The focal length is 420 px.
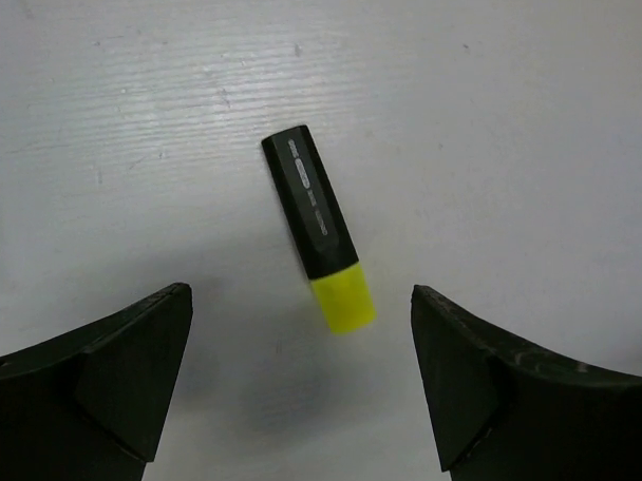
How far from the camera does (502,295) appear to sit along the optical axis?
246 mm

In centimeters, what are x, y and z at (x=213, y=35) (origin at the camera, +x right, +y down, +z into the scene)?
(-5.0, -9.6, 19.3)

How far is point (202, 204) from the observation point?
0.663 feet

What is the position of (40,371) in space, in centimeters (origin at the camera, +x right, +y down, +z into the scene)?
(-4.8, 2.3, 7.0)

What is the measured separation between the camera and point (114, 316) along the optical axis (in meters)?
0.107

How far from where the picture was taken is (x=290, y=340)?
0.725 ft

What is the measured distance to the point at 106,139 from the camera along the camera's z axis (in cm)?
18.9

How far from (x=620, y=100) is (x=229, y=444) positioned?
0.979ft

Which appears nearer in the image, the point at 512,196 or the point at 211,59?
the point at 211,59

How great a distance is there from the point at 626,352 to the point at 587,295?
0.053 metres

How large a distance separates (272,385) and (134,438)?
12.4 cm

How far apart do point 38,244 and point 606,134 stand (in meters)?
0.313

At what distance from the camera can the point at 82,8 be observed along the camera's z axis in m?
0.180

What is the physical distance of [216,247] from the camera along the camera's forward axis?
206mm

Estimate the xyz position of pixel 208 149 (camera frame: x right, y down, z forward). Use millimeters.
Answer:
(-54, -44, 199)

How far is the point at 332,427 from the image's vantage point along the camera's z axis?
0.233 metres

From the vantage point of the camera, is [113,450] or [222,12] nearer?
[113,450]

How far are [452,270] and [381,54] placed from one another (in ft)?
0.402

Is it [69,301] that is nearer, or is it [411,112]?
[69,301]

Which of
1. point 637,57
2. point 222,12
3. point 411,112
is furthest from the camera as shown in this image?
point 637,57

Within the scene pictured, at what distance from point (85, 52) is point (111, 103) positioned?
0.95 inches

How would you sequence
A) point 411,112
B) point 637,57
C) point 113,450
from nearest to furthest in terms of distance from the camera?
1. point 113,450
2. point 411,112
3. point 637,57

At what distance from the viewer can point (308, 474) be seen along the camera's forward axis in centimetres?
23.4
